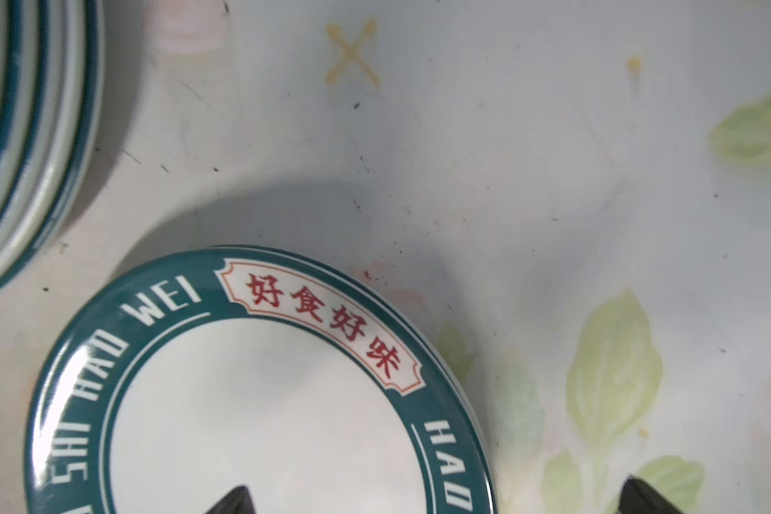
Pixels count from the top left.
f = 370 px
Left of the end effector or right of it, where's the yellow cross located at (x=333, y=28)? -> Left
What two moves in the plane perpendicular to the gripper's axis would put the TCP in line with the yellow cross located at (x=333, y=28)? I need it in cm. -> Left by 3.4 cm, then up by 10.6 cm
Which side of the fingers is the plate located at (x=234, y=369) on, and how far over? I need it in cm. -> Left by 7.9 cm
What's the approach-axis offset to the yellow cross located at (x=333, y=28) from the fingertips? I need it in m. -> 0.098 m
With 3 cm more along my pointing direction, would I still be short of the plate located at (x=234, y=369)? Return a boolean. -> True
